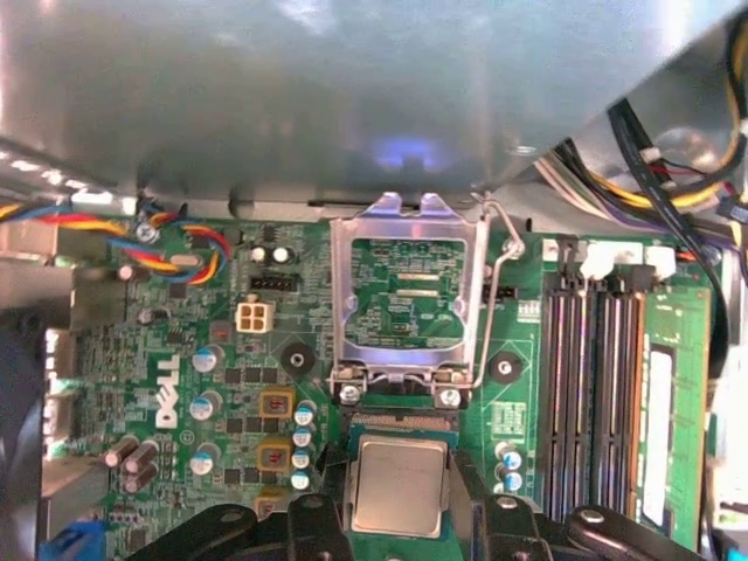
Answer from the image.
Which way should the camera pan to bring the green motherboard at (x=234, y=410) to the middle of the frame: right or left?
left
Sliding the white connector toward the cpu? Push it left or right, as the camera sees it?
right
Starting at the cpu and applying the offset to the white connector twice, on which side of the white connector do you land, left or right?
left
